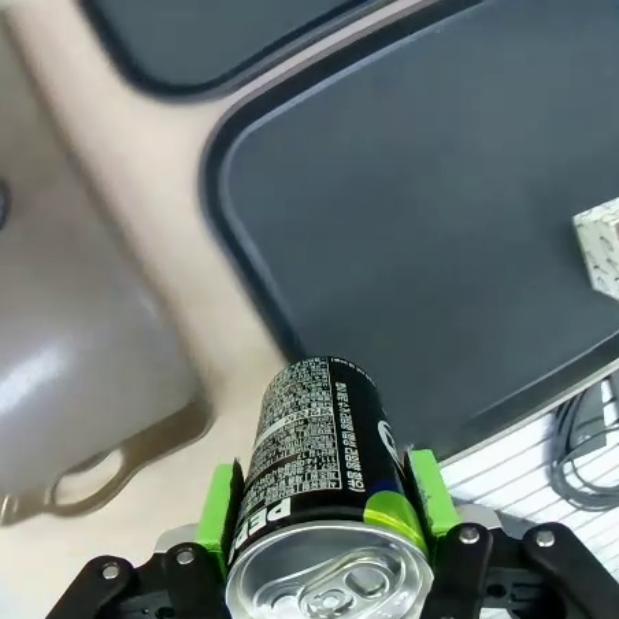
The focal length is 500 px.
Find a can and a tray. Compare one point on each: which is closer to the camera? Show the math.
Can: pixel (329, 553), depth: about 9.9 cm
Tray: pixel (392, 192), depth: about 28.8 cm
Depths: 9.9 < 28.8
Closer: can
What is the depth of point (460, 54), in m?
0.257
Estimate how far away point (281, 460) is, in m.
0.127
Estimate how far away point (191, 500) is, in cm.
37.0
